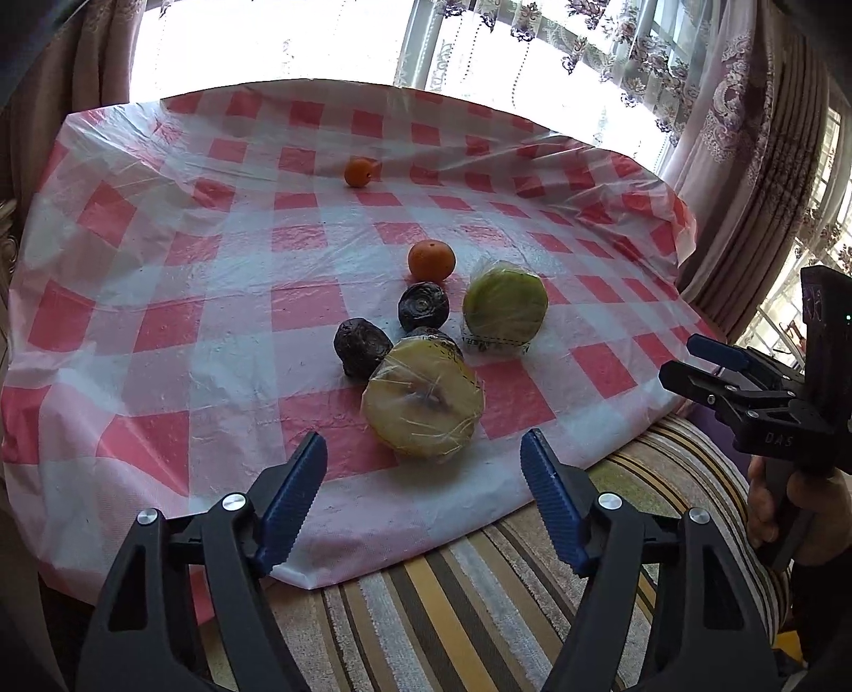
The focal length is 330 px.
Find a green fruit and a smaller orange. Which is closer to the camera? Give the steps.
Green fruit: at (504, 309), depth ≈ 22.1 cm
Smaller orange: at (430, 260), depth ≈ 26.5 cm
Comparison: 22.1 < 26.5
Closer to the camera: green fruit
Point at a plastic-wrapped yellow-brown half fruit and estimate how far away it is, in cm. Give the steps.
Position in the image: (424, 400)
Opposite edges: (378, 368), (472, 433)
Span in the image = √((472 - 378)² + (433 - 368)²) = 114 px
Actual span ≈ 5.9 cm
Depth = focal length × actual span / span in the image = 330 × 5.9 / 114 = 17.1 cm
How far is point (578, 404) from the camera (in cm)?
22.2
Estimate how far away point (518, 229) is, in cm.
43.7
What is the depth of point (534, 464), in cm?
9.7
